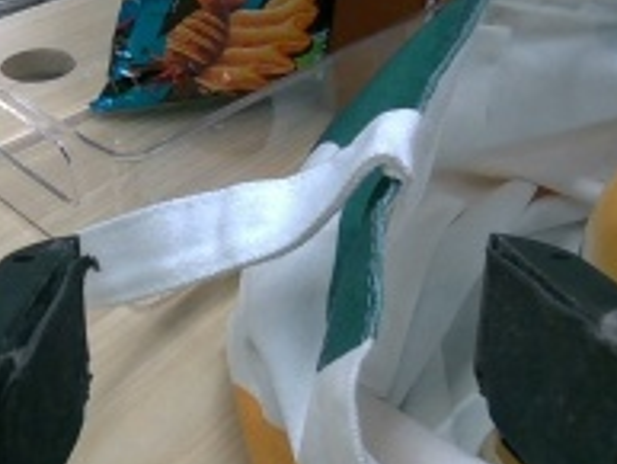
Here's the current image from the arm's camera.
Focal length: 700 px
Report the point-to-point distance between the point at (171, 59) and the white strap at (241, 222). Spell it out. Two hundred fifty-four millimetres
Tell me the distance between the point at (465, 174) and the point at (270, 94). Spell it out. One hundred eight millimetres
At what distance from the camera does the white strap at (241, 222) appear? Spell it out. One hundred forty-three millimetres
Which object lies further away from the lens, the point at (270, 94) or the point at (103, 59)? The point at (103, 59)
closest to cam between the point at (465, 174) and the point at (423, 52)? The point at (423, 52)
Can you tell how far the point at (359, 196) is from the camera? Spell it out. One hundred seventy-one millimetres
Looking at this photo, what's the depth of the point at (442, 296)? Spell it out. Two hundred ninety-one millimetres
